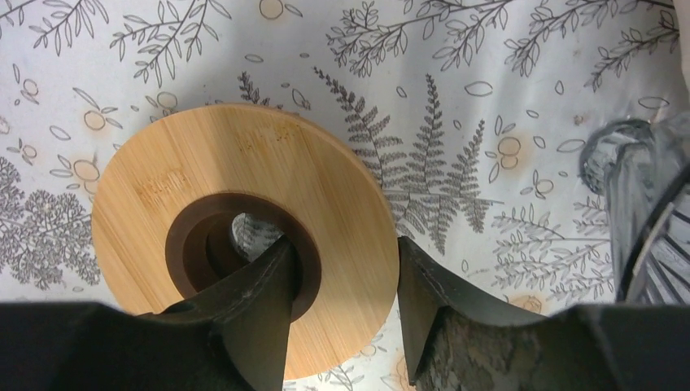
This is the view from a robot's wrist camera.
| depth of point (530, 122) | 5.4 inches |
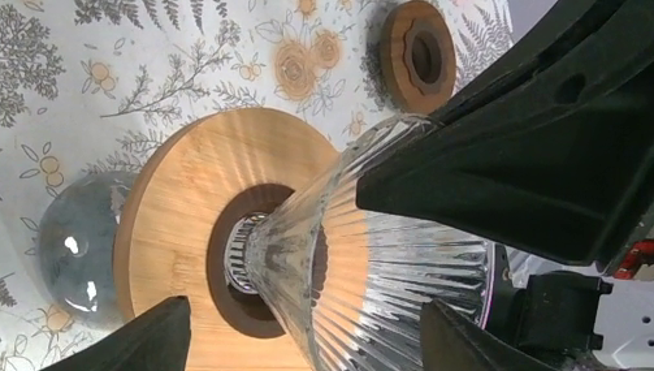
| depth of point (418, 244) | 8.6 inches |
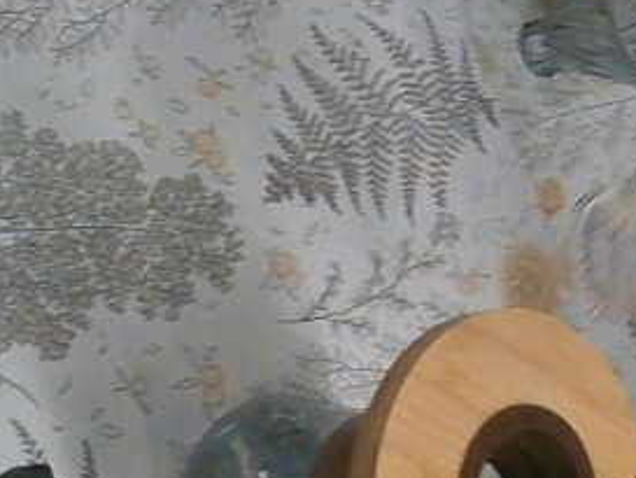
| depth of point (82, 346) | 14.6 inches |
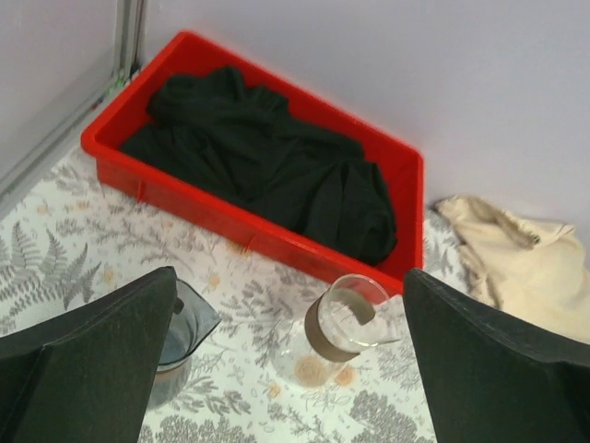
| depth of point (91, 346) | 3.5 inches |
